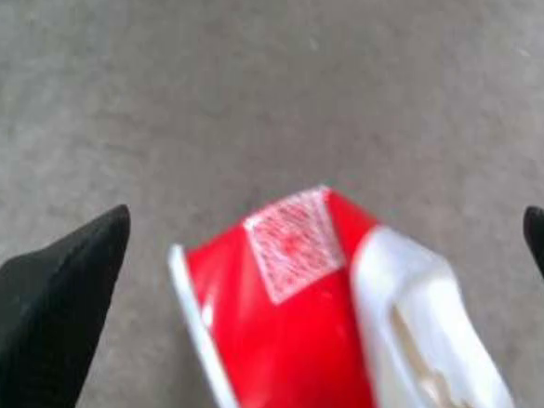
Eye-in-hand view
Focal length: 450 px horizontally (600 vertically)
Q1. What depth would a depth sensor at the camera report for point (345, 35)? Report lengths in cm.
A1. 20.5

Q2. More than 34 centimetres between the camera and point (323, 147)? Reply YES or NO.
A2. NO.

Q3. Guess how far point (346, 111) is from the lens. Report lengths in cm.
A3. 20.1

Q4. How far back from the lens is point (143, 302)? Report lengths in cm.
A4. 18.1

Q5. Work out how far point (384, 159) is from the camera's viewpoint. Report lengths in cm.
A5. 20.0

Q6. Where along the depth axis is point (350, 172), counting from the camera? Report lengths in cm.
A6. 19.7

Q7. Guess how far point (108, 52) is from the lens. Report lengths in cm.
A7. 19.1

